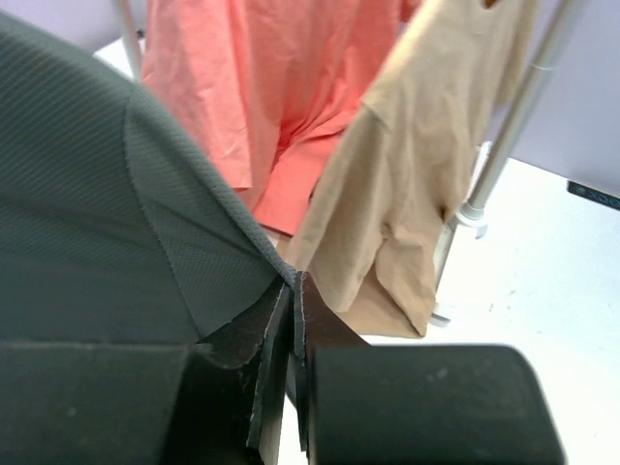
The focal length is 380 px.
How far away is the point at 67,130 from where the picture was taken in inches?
4.60

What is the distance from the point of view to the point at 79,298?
0.173 meters

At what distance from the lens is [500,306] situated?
50.2cm

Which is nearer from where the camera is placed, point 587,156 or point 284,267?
point 284,267

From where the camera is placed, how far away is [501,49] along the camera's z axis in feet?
1.464

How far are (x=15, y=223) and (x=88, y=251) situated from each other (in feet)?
0.092

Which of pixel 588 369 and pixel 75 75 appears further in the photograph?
pixel 588 369

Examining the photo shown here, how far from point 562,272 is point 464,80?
0.351 m

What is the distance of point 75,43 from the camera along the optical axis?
80.8 cm

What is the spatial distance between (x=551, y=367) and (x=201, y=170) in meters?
0.504

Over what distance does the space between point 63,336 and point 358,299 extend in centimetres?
35.4

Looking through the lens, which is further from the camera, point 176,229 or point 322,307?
point 176,229

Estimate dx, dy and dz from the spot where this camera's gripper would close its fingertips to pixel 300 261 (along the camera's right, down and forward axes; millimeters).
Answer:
(-2, 4, 187)

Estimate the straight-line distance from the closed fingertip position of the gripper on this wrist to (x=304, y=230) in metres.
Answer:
0.177

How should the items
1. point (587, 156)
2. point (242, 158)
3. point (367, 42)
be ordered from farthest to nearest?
point (587, 156) > point (367, 42) > point (242, 158)

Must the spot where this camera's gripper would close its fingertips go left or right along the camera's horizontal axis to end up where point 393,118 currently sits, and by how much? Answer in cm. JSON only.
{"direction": "right", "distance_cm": 6.3}

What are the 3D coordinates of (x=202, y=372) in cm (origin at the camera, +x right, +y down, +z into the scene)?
(-1.1, 1.3, 3.7)

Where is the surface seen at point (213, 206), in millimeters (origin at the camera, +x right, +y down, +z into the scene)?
(-33, -11, 128)

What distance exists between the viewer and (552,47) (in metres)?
0.353

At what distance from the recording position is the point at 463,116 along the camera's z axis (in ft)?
1.250

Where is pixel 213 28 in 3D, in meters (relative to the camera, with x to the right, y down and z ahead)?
(-0.076, -0.164, 0.294)

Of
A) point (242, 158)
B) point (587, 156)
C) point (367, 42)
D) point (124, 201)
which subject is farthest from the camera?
point (587, 156)

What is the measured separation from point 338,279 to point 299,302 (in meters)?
0.261

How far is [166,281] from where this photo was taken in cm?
16.0

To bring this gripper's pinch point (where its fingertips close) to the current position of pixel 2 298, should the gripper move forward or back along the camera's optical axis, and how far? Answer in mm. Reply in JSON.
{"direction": "forward", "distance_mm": 22}

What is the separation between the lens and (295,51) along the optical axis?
0.444 meters

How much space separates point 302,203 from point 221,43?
268 millimetres
